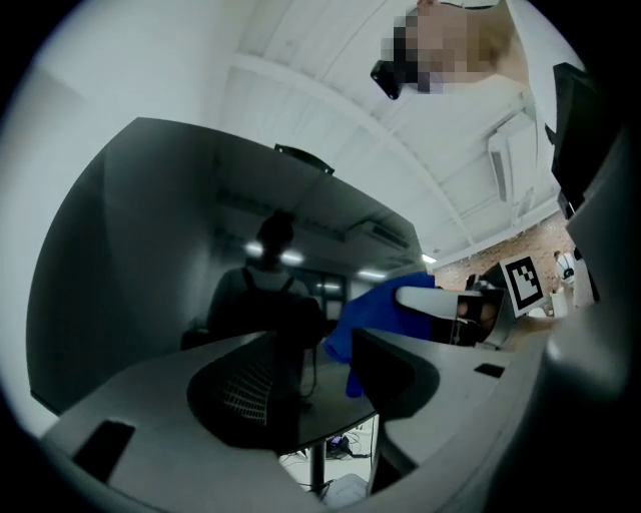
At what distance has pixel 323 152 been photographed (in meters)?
1.57

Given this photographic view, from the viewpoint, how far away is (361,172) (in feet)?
5.97

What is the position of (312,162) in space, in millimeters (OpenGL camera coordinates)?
(-26, 344, -511)

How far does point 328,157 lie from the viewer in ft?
5.35

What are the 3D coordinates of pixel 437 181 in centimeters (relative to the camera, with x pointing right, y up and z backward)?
(176.4, 110.6, -181.3)

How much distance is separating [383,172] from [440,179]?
952mm

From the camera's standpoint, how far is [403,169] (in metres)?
1.71

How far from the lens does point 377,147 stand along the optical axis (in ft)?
4.83

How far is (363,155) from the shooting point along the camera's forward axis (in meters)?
1.59

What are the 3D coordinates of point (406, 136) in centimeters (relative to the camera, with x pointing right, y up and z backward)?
(97.3, 134.0, -131.4)

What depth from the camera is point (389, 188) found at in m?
2.04

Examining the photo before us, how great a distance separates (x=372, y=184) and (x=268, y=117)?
1.55 m

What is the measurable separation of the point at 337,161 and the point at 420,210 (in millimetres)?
1805

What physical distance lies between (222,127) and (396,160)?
2.04 metres

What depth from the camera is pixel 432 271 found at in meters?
4.15

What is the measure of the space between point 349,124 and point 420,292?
177.4 cm

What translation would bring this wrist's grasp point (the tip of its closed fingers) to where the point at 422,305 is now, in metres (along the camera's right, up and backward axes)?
(0.108, -0.003, -0.039)

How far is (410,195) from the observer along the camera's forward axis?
211.5cm

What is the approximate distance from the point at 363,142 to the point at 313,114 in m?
0.61
